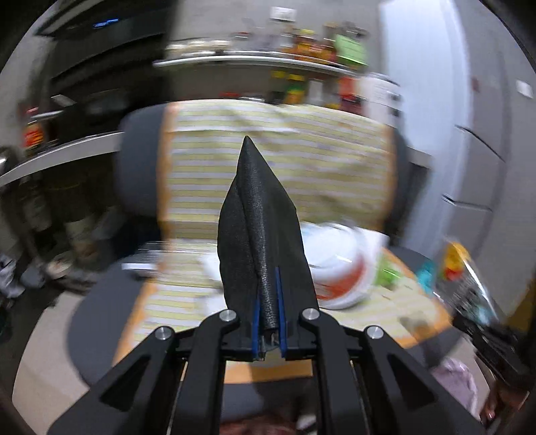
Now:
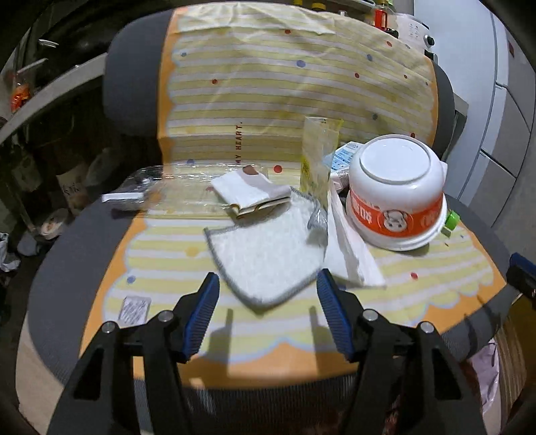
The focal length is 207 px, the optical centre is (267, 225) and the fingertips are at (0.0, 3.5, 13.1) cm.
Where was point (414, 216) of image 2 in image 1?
[332, 286]
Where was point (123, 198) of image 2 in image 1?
[138, 268]
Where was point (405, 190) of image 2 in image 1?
[322, 271]
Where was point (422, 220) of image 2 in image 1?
[339, 288]
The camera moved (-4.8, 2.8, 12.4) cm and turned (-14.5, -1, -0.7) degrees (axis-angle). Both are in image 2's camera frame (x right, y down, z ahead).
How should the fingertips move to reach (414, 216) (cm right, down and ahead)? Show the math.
In image 1: (332, 286)
Lens distortion: too large to triangulate
Depth ≈ 16.9 cm
Right of the camera ≈ 14.8 cm
Down from the camera ≈ -0.9 cm
Offset = (right, down, depth) - fingertips = (14.8, -0.9, 16.9) - (0.0, 3.5, 13.1) = (14.8, -4.4, 3.8) cm
Would the fingertips close on that exact spot? no
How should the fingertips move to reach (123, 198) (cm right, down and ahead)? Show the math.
In image 1: (138, 268)
Lens distortion: large, but it has little effect on this depth
Corrected for the turn = (138, 268) rotated by (14.5, 1, 0.7) degrees = (145, 213)
Shift in x = 145 - 123 = 22 px
Pixels from centre = 145 - 267 = -122 px
Depth = (focal length * move right - pixels from centre * move ahead) / shift = (207 * (-4.8) - (-122) * 12.4) / 22 = (-993.6 - (-1512.8)) / 22 = 519.2 / 22 = 23.6 cm
Right of the camera ≈ -20.2 cm
Down from the camera ≈ -3.8 cm
Offset = (right, down, depth) - fingertips = (-20.2, -3.8, 23.6) - (0.0, 3.5, 13.1) = (-20.2, -7.3, 10.5) cm
Would the fingertips close on that exact spot? no
